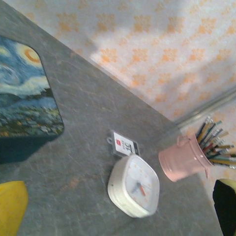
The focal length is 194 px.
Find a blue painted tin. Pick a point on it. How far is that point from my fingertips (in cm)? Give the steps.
Where the fingertips would meet: pixel (119, 189), depth: about 9.4 cm
Blue painted tin: pixel (1, 88), depth: about 17.9 cm
Forward = object depth - fingertip depth = 17.9 - 9.4 = 8.5 cm
Right of the fingertips: about -10.9 cm
Down from the fingertips: about -6.2 cm
Total distance = sqrt(forward^2 + right^2 + down^2) = sqrt(8.5^2 + (-10.9)^2 + (-6.2)^2) = 15.1 cm
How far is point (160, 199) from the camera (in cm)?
42.9
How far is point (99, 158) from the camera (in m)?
0.351
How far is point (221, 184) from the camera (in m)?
0.086
